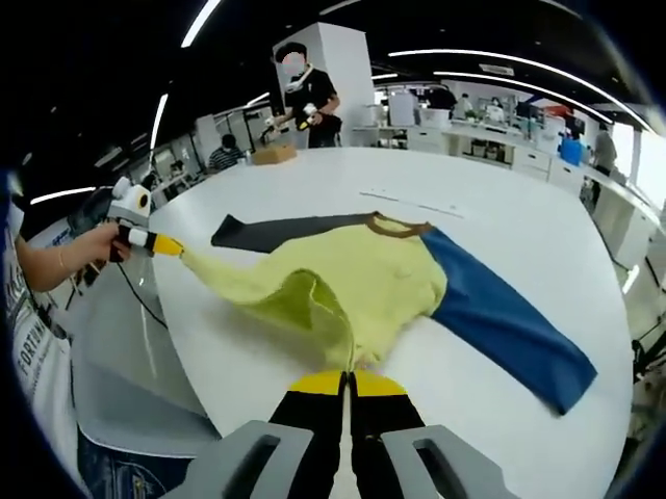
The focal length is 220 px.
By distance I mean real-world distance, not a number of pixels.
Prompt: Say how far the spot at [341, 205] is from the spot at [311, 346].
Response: 38.8 centimeters

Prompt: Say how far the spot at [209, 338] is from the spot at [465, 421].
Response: 35.1 centimeters

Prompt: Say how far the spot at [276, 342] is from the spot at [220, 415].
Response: 12.5 centimeters

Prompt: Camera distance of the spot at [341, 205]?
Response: 54.5 centimeters

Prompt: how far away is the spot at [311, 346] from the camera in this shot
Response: 25.6 centimeters

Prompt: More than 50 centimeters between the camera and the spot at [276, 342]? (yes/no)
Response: No

